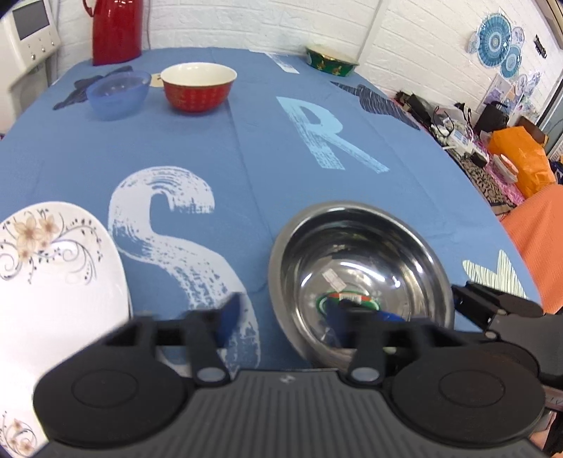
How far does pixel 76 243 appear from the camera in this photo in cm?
14.0

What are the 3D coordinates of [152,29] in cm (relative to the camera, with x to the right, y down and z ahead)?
(-37.9, -56.0, 48.0)

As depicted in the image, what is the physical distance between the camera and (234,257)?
20.9cm

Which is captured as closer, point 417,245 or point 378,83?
point 417,245

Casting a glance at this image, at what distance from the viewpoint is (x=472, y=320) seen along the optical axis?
159 millimetres

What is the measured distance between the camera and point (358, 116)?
45.8 centimetres

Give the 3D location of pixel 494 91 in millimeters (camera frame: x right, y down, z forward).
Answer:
(1140, -796, 969)

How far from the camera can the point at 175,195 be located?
0.23m

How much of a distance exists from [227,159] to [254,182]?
0.05 meters

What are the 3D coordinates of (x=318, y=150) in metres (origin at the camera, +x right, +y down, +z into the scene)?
(0.037, -0.110, 0.336)

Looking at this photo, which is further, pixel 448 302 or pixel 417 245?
pixel 417 245

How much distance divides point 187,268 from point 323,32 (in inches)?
32.30

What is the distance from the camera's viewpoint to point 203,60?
49.3 centimetres

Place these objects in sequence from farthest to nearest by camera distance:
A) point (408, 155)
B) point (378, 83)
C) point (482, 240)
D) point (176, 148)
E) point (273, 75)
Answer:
point (378, 83)
point (273, 75)
point (408, 155)
point (482, 240)
point (176, 148)

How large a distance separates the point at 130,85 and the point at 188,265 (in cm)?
33.2

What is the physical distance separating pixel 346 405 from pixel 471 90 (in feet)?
4.89

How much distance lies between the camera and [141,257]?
185 millimetres

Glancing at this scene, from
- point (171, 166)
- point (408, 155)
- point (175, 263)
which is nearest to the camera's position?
point (175, 263)

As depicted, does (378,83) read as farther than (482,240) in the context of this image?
Yes

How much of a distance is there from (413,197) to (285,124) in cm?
21.0

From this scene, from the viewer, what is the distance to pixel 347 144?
37.1cm

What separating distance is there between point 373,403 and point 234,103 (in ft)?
1.37

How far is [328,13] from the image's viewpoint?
1.926 ft
